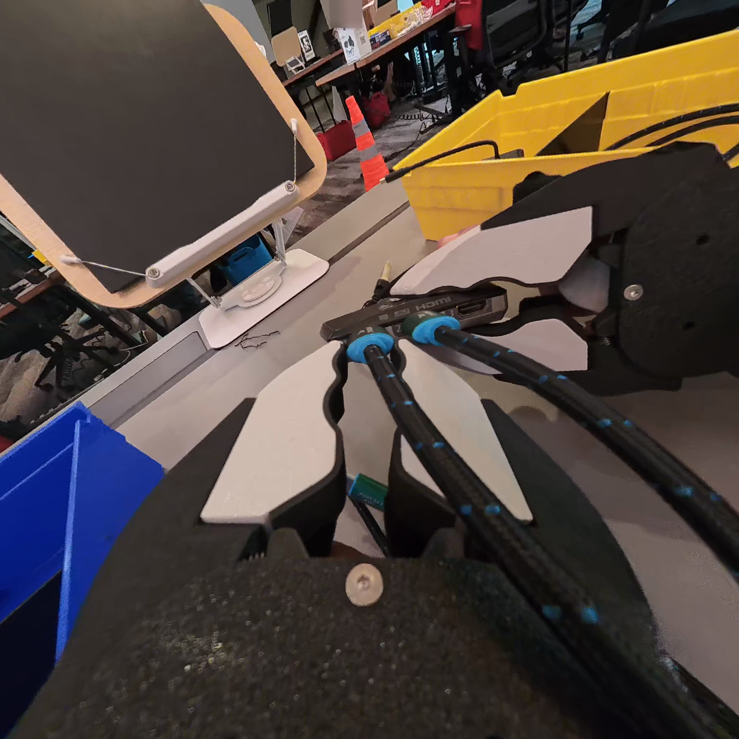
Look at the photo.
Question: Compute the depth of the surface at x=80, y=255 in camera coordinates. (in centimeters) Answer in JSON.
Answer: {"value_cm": 33.5}

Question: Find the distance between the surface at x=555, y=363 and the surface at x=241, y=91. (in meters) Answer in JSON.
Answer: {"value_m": 0.469}

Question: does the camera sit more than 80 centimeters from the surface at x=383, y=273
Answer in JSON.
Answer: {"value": false}

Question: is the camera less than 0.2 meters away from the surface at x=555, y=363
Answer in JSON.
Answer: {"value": true}

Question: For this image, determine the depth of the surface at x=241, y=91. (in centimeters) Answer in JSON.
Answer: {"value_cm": 37.3}

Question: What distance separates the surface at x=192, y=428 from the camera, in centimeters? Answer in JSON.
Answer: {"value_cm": 36.2}

